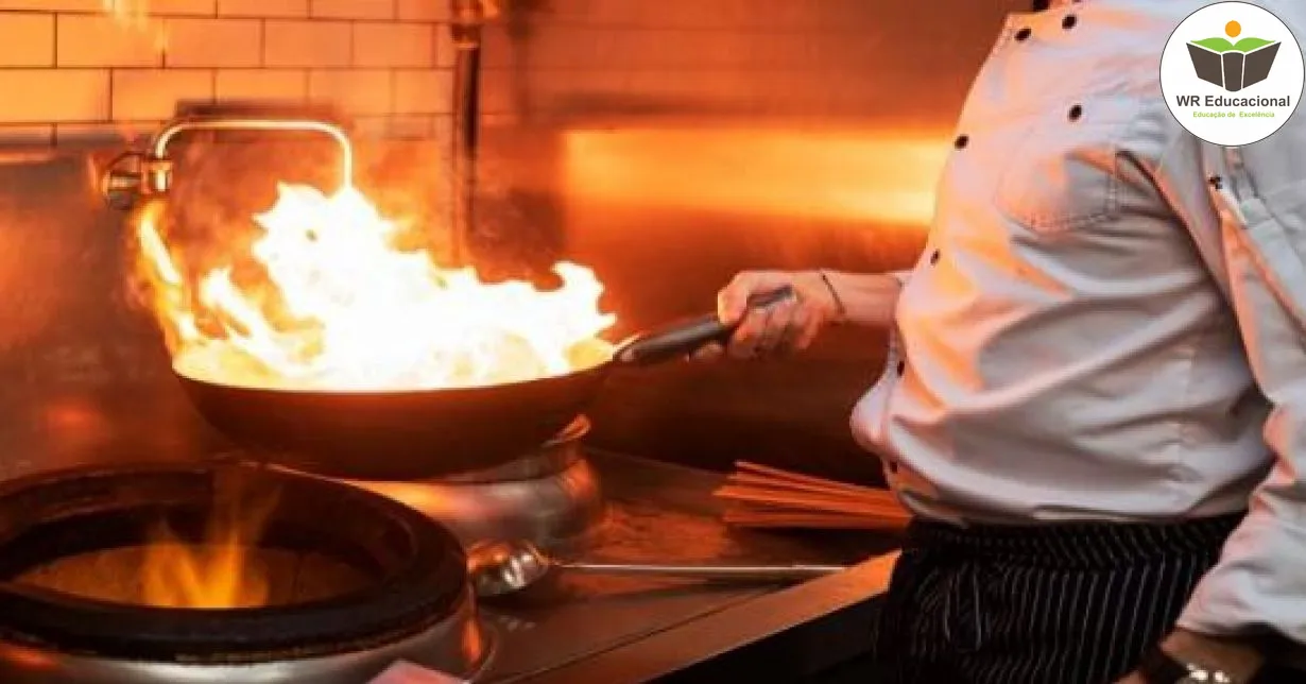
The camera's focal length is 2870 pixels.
> Point (576, 79) vs the metal spoon at (535, 565): is the first one farther from the camera? (yes/no)
Yes.
> Between the metal spoon at (535, 565) and the wok at (429, 412), what's the distance? In meters, please. Tell me briefly.
About 0.19 m, straight-line.
> quick q: point (301, 527) under 1 m from the cam? (yes/no)
No.
> Determine whether the wok at (429, 412) is located at a distance greater than 5 m from the camera. (yes/no)
No.
> Which one's further back, point (1171, 54) or the gas burner at (515, 497)? Tell me briefly.
The gas burner at (515, 497) is further away.
> Work out how far point (276, 225) is from the camera's viewpoint. In meters, please. Tell me briefly.
Somewhere near 2.72 m.
